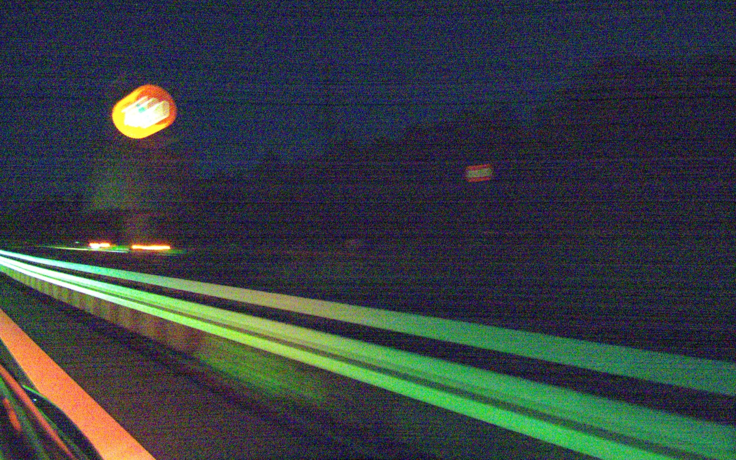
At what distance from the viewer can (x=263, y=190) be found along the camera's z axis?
45.1m

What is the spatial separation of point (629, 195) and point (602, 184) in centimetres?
157

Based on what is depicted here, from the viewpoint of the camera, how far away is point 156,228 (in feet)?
217

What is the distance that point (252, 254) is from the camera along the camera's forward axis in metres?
38.0

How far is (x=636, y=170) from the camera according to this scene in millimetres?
22007

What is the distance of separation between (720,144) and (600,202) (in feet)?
22.7

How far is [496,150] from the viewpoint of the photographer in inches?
1279

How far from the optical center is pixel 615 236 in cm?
2267

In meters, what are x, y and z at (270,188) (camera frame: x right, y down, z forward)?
(-10.21, -4.33, 42.67)

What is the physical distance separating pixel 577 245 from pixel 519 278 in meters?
7.71

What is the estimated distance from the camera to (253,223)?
48910 mm

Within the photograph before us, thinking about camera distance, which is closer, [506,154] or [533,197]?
[533,197]

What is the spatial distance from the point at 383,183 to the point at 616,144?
58.0 ft

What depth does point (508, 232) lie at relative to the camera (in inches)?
1031

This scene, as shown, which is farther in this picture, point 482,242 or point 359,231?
point 359,231

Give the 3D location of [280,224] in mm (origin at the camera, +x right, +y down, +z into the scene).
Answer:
(-9307, -466, 43440)

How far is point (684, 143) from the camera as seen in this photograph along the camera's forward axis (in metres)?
21.3

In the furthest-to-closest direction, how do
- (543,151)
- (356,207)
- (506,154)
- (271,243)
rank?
(271,243) → (356,207) → (506,154) → (543,151)

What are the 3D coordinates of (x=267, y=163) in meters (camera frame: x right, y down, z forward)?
(-12.46, -8.36, 50.23)

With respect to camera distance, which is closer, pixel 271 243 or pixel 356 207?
pixel 356 207

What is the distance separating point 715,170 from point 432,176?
58.4ft

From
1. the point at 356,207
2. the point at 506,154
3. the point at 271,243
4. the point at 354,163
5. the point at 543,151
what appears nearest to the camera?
the point at 543,151

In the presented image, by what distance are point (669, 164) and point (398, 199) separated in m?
18.4
